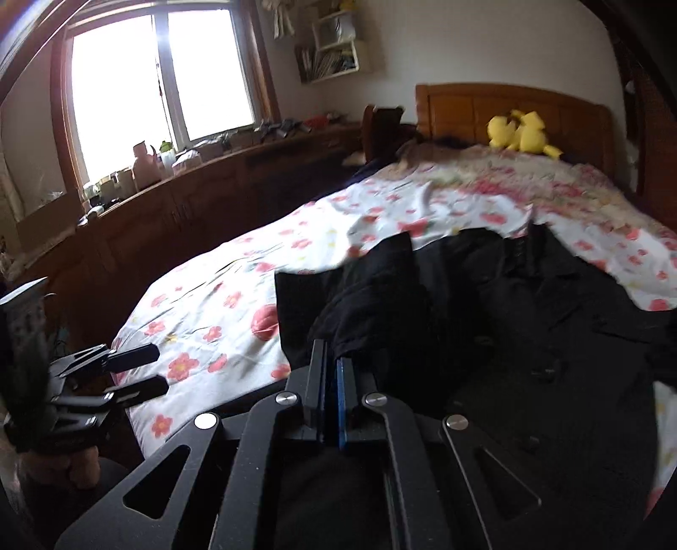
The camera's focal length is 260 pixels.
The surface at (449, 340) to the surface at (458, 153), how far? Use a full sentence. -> Between the surface at (449, 340) and the surface at (458, 153), the distance is 50.9 in.
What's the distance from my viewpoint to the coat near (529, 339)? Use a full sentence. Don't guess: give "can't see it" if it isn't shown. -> The coat near (529, 339) lies at roughly 9.6 in from the camera.
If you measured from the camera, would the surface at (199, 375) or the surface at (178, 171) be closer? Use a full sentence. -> Looking at the surface at (199, 375) and the surface at (178, 171), what sits nearer the lens is the surface at (199, 375).
